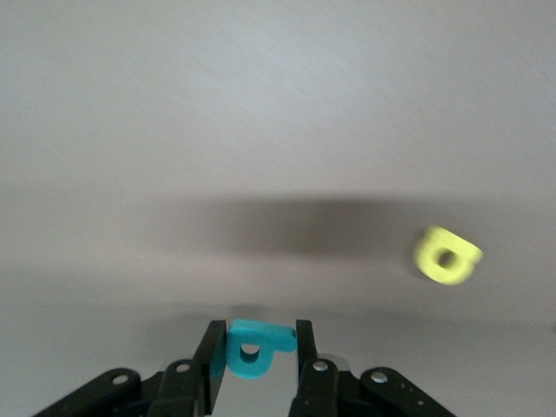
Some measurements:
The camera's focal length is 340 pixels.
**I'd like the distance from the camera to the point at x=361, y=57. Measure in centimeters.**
About 15.6 cm

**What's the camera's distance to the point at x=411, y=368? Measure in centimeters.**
About 18.6 cm

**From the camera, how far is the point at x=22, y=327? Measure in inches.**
About 7.8 in

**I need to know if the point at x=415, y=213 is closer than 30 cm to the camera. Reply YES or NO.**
YES

